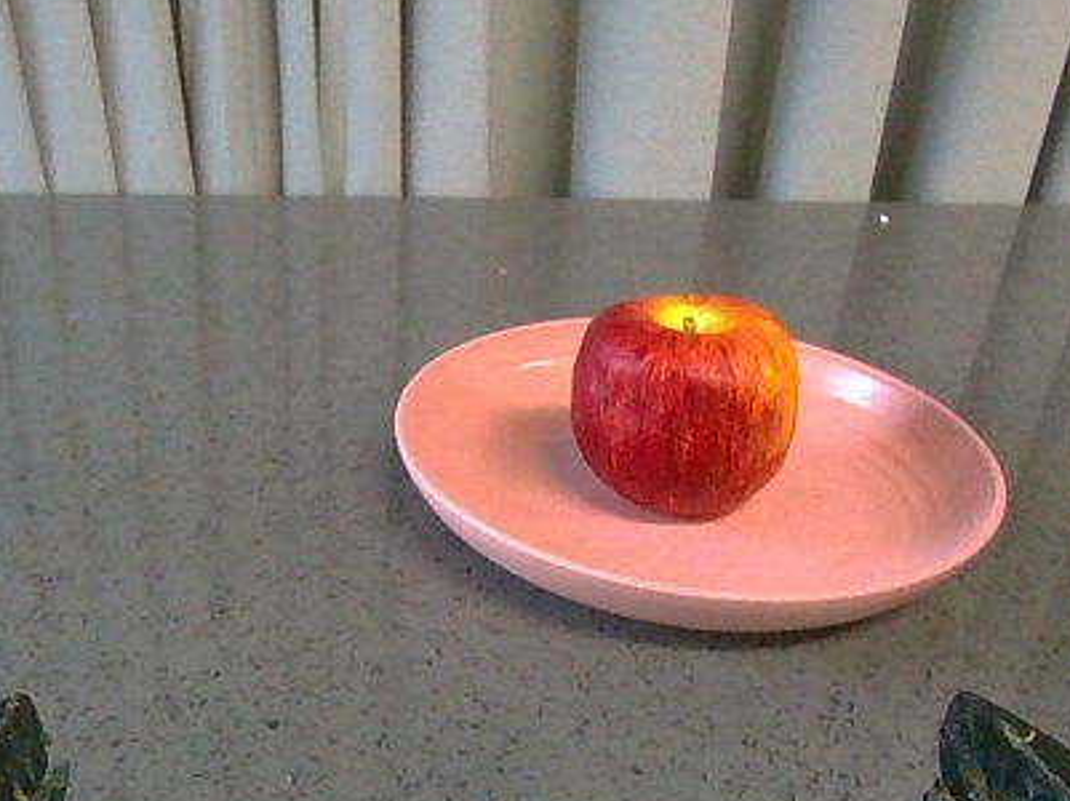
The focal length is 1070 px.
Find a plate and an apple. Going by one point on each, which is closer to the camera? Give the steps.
Plate: at (887, 497), depth ~ 35.4 cm
Apple: at (684, 391), depth ~ 31.2 cm
Comparison: 31.2 < 35.4
Closer to the camera: apple
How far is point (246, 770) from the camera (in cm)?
25.7
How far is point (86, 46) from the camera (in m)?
0.67
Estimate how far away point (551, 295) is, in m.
0.56
